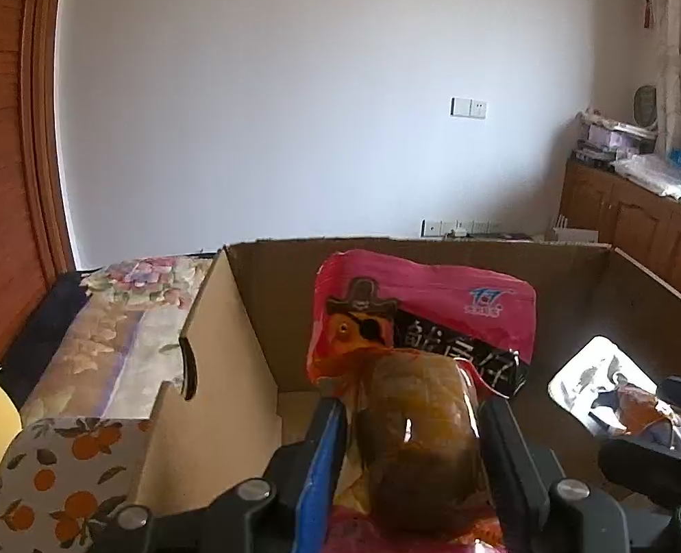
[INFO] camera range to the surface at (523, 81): 172 centimeters.
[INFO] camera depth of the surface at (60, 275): 91 centimeters.
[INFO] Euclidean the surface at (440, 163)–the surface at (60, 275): 162 centimeters.
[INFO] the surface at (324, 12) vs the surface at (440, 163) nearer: The surface at (324, 12).
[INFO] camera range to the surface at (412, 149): 185 centimeters.
